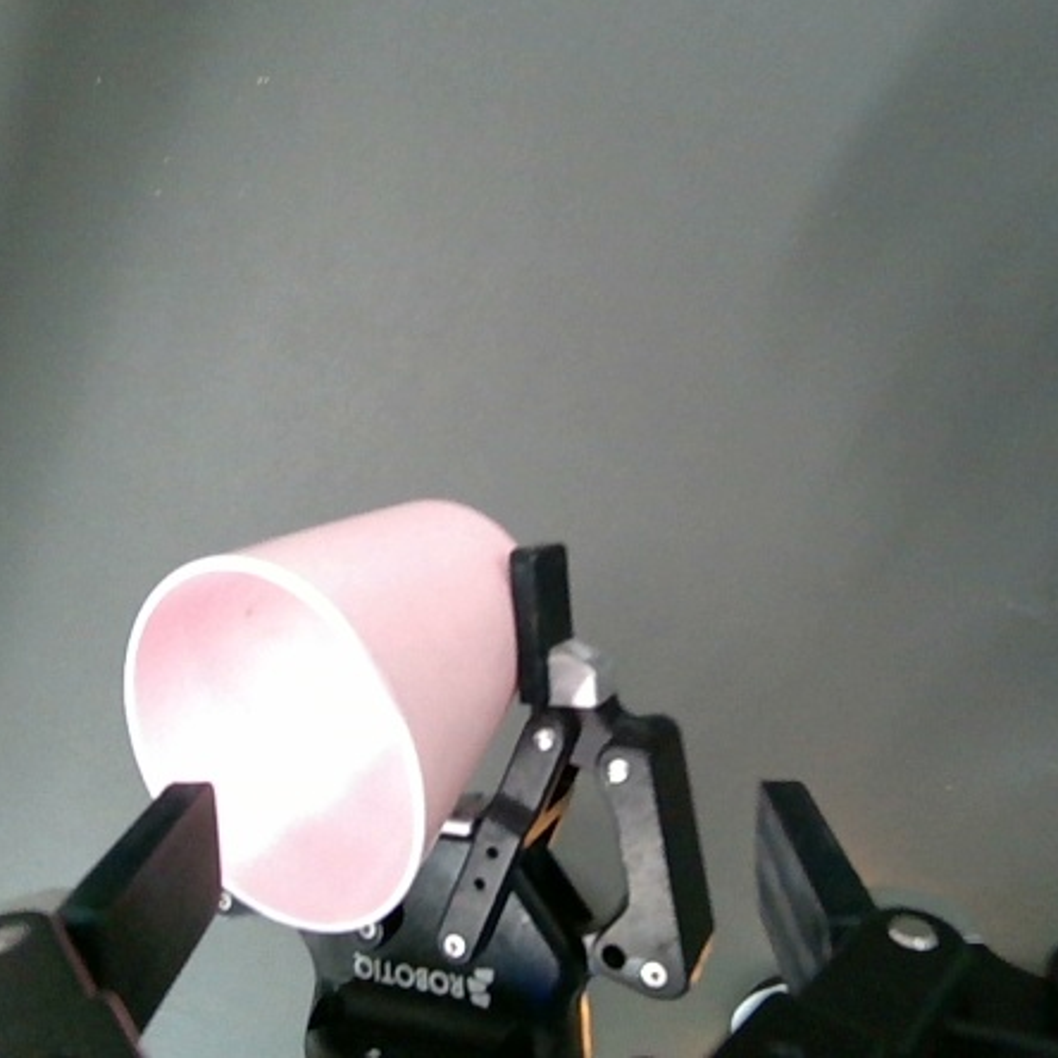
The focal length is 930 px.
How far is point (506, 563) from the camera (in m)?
0.229
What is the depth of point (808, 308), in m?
0.560
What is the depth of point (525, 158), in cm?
54.9
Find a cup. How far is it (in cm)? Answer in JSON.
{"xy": [322, 704], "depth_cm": 22.0}
